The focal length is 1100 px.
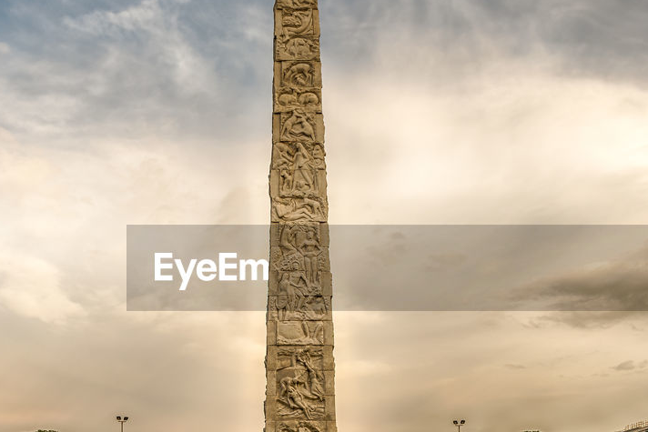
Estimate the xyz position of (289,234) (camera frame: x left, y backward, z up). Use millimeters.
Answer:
(1446, -46432, -771)

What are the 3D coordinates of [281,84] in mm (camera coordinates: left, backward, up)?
(1853, -48231, 5746)

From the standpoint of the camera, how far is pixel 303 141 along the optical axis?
156ft

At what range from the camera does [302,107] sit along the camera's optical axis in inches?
1887

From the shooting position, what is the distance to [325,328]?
45.9 metres

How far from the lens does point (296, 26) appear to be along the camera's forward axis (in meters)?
48.9

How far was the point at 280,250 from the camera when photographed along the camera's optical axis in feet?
152

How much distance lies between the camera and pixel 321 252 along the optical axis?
46299 mm

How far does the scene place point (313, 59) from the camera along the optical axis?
48531 mm

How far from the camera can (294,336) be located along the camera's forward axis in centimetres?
4580

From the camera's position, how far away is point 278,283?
1819 inches

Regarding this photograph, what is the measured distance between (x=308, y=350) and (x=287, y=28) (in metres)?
14.3

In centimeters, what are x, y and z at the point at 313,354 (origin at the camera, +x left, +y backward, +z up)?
(44, -4566, -577)
